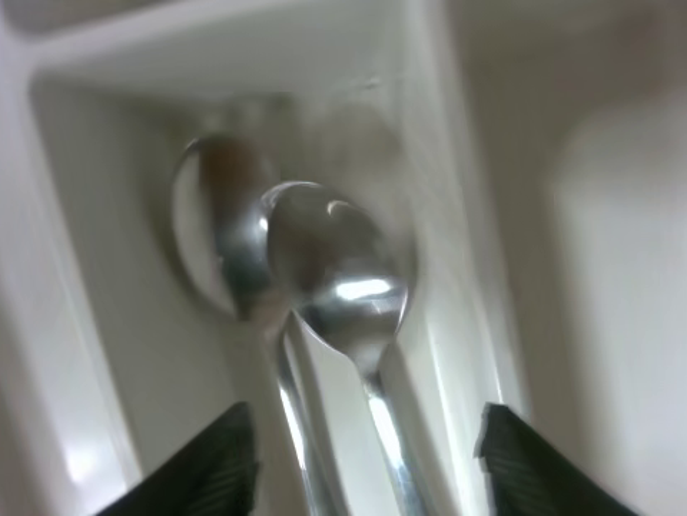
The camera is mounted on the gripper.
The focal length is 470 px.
Query: What is the depth value of the point at (481, 301)? I need it in inches.
Result: Looks like 5.0 inches.
Query: How far does the point at (93, 162) lie from the point of view of this shot? I need it in inches.
Result: It's 5.2 inches away.
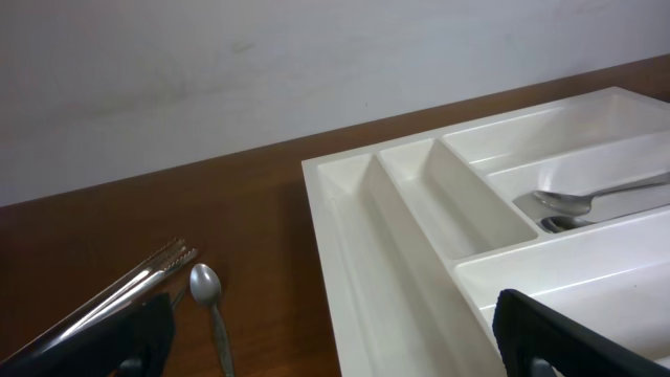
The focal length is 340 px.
Query: What is the depth value of the point at (416, 155)? I need it in inches.
Result: Looks like 17.0 inches.
Query: How far does the point at (228, 345) lie from the point of view of this shot? I need it in inches.
Result: It's 11.2 inches away.
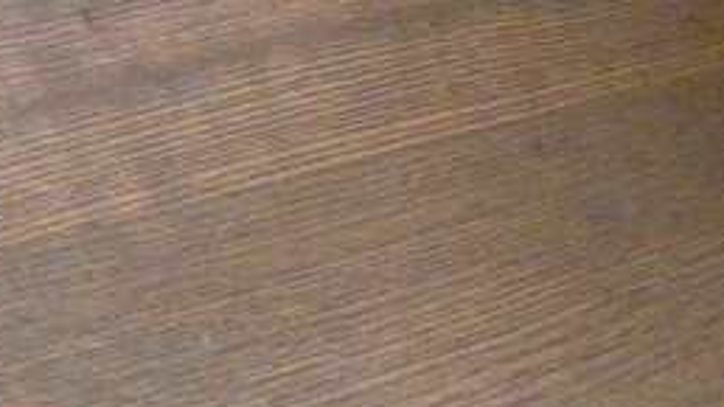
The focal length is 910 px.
Query: What is the depth value of the point at (105, 310)? I need it in inches.
Result: Looks like 11.1 inches.
Query: How far does the point at (26, 178) lie from the point of view of this shot? I need it in inches.
Result: It's 11.5 inches away.
